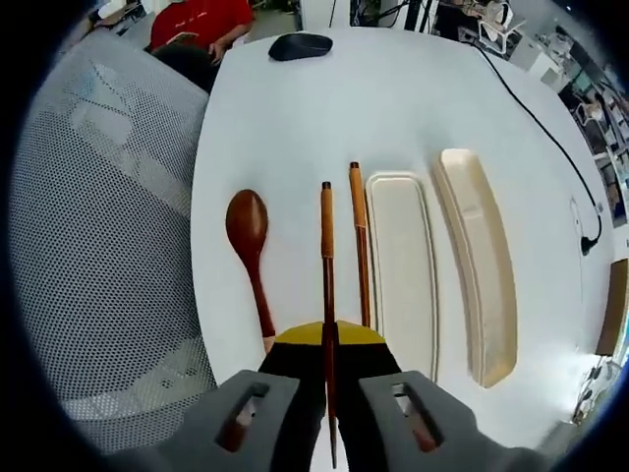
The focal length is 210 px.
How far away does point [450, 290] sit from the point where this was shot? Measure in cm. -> 15.4 cm.
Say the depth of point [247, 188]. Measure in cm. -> 18.6 cm.
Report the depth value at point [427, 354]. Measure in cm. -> 14.1 cm.
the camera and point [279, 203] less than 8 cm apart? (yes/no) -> No.
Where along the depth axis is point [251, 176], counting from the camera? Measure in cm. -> 18.9 cm.
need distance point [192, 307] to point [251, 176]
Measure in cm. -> 15.3 cm.
